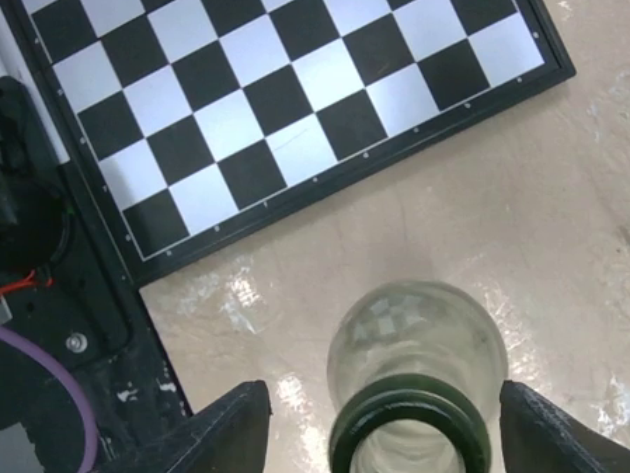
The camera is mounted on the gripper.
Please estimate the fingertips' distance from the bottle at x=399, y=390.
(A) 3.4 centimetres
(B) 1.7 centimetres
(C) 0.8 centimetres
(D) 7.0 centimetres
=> A
